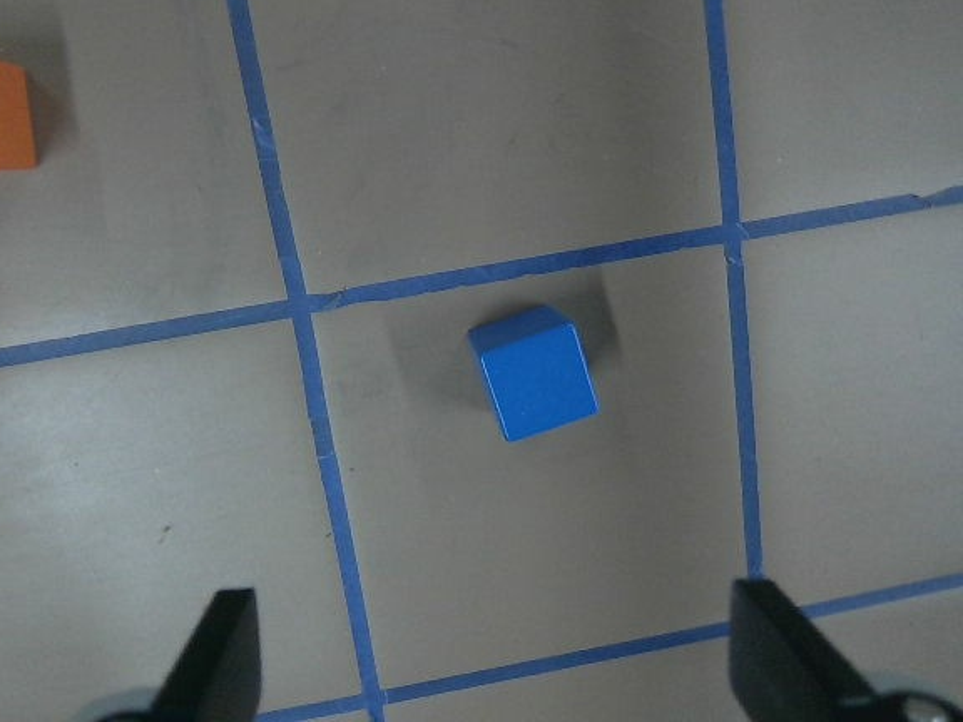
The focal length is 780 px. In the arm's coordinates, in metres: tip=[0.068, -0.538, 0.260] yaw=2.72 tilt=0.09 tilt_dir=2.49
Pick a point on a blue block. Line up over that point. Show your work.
Blue block: pixel (537, 380)
Going straight down, the gripper lands at: (413, 365)
Offset right in the picture ≈ 0.057 m
Offset up in the picture ≈ -0.001 m
Picture right, in the arm's axes = (cos(yaw), sin(yaw)) = (cos(2.72), sin(2.72)) = (-0.912, 0.409)
Picture up, in the arm's axes = (-sin(yaw), cos(yaw)) = (-0.409, -0.912)
Move = offset right × picture right + offset up × picture up = 0.057 × (-0.912, 0.409) + (-0.001) × (-0.409, -0.912) = (-0.052, 0.024) m
Target = tip + move = (0.068, -0.538) + (-0.052, 0.024) = (0.016, -0.514) m
Length of the move = √((-0.052)² + 0.024²) = 0.057 m
Lined up already (within 0.02 m)? 0.057 ≥ 0.02, so no
